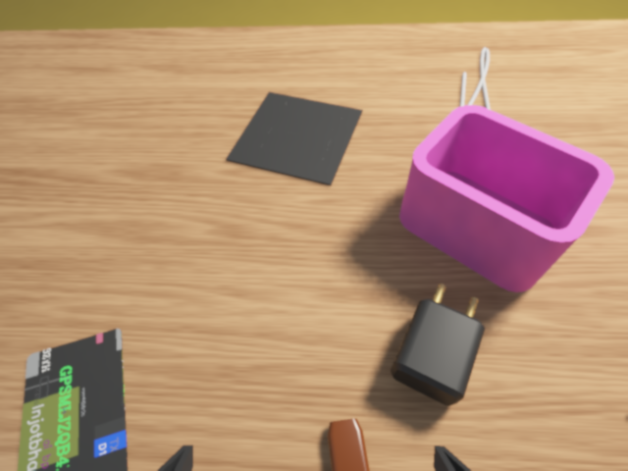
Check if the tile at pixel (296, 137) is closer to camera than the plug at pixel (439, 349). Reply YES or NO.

NO

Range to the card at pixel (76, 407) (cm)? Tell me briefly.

Around 22 centimeters.

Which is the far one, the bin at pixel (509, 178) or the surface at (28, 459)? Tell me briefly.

The bin at pixel (509, 178) is farther.

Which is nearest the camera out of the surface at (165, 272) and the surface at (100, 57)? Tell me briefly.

The surface at (165, 272) is closer.

